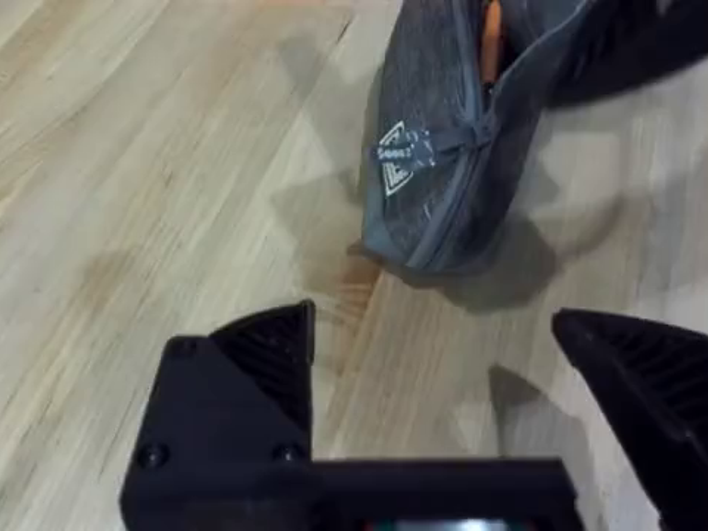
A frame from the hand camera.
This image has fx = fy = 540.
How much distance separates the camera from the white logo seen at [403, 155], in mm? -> 281 millimetres.
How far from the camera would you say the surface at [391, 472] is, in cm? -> 10.7 centimetres.
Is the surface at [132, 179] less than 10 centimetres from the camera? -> No.
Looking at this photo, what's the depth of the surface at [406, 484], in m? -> 0.105 metres.
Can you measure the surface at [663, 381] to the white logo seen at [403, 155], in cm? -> 16.1 centimetres.
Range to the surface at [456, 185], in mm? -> 255 millimetres.
